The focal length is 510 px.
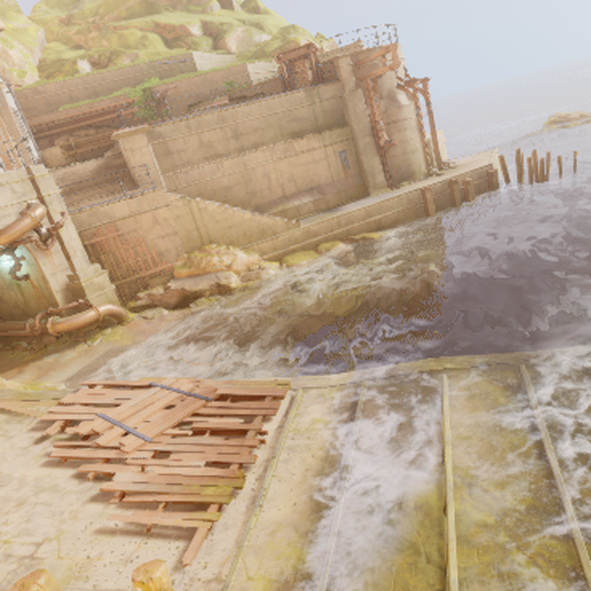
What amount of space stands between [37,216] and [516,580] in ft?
60.1

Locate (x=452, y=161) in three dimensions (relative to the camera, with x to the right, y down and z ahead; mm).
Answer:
(10083, -8468, 32656)

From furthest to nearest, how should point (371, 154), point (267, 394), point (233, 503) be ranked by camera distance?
point (371, 154) > point (267, 394) > point (233, 503)

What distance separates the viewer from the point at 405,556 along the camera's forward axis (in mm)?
6619

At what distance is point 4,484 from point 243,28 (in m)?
37.8

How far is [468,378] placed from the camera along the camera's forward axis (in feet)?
34.6

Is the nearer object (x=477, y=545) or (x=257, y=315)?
(x=477, y=545)

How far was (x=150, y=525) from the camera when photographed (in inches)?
322

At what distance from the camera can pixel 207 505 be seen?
28.3ft

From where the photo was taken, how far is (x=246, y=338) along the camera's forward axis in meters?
18.3

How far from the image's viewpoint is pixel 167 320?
20824mm

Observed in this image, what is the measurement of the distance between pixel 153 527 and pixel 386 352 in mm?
8379

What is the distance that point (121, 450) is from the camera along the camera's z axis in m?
10.0

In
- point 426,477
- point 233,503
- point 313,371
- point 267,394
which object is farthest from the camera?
point 313,371

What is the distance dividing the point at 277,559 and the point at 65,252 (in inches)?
651

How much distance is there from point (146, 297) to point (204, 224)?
400 centimetres

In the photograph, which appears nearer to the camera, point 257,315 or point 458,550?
point 458,550

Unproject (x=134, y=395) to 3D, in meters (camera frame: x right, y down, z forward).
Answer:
(-3.70, 2.36, 12.13)

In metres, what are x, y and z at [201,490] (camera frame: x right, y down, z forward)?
(-1.57, 3.33, 8.68)

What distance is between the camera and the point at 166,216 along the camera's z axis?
2218cm

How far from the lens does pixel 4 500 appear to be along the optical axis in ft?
30.8

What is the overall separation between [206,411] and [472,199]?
2089 centimetres

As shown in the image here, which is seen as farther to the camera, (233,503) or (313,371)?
(313,371)
